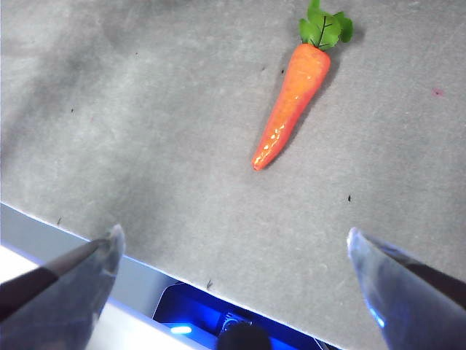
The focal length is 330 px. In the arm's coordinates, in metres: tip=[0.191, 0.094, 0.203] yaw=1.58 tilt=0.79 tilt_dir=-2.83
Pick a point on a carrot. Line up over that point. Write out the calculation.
Carrot: pixel (321, 30)
Going straight down, the gripper lands at: (295, 276)
Offset right in the picture: about 0.044 m
Offset up in the picture: about 0.229 m
Picture right, in the arm's axes = (cos(yaw), sin(yaw)) = (cos(1.58), sin(1.58)) = (-0.009, 1.000)
Picture up, in the arm's axes = (-sin(yaw), cos(yaw)) = (-1.000, -0.009)
Move = offset right * picture right + offset up * picture up = 0.044 * (-0.009, 1.000) + 0.229 * (-1.000, -0.009) = (-0.229, 0.042) m
Goal = tip + move = (0.191, 0.094) + (-0.229, 0.042) = (-0.038, 0.136) m
Length of the move = sqrt((-0.229)^2 + 0.042^2) = 0.233 m
Lined up already (within 0.02 m)? 0.233 >= 0.02, so no
